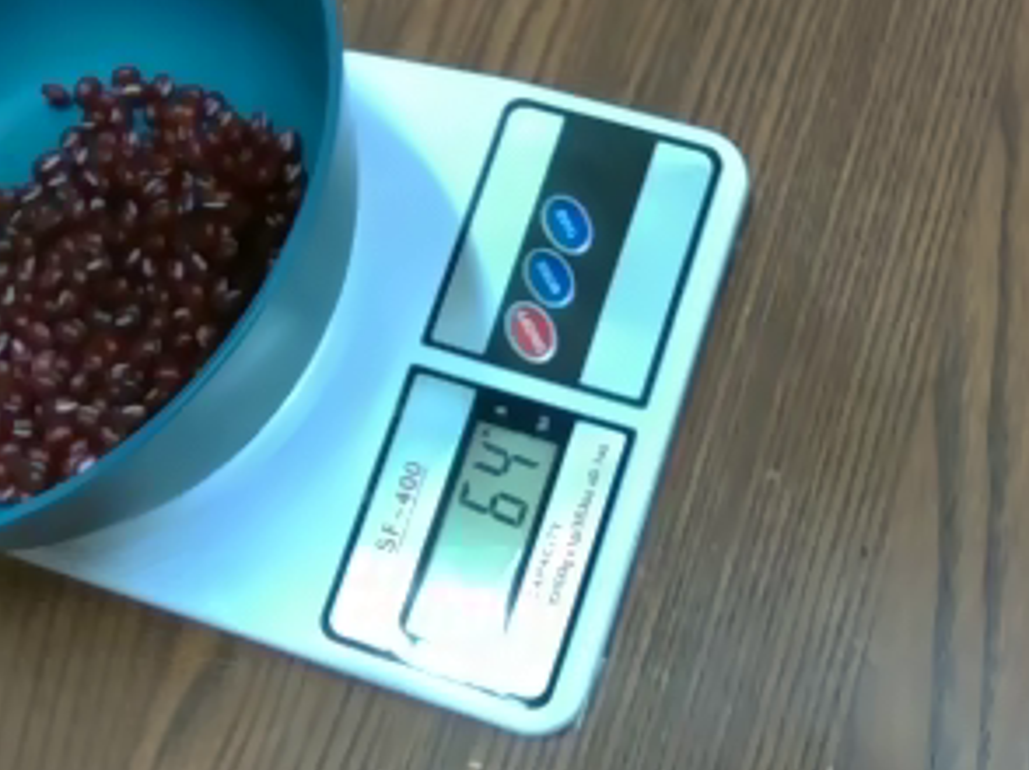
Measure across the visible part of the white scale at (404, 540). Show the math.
Physical span ≈ 15.0 cm
Opposite edges: (298, 652), (489, 77)
Span in the image = √((489 − 298)² + (652 − 77)²) = 606 px
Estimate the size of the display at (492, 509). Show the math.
Physical span ≈ 5.0 cm
Opposite edges: (449, 638), (518, 432)
Span in the image = √((518 − 449)² + (638 − 432)²) = 217 px
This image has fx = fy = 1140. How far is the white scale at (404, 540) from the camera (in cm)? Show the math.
Distance from the camera = focal length × physical span ÷ span in the image = 1140 × 15.0 ÷ 606 = 28.2 cm
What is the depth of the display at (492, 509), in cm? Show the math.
Distance from the camera = focal length × physical span ÷ span in the image = 1140 × 5.0 ÷ 217 = 26.3 cm
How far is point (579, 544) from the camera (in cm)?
26.0
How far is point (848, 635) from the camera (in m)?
0.26
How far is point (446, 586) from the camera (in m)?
0.26
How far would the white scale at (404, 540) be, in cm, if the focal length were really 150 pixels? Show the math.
Distance from the camera = focal length × physical span ÷ span in the image = 150 × 15.0 ÷ 606 = 3.7 cm
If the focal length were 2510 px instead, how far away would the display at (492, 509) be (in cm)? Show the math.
Distance from the camera = focal length × physical span ÷ span in the image = 2510 × 5.0 ÷ 217 = 57.8 cm
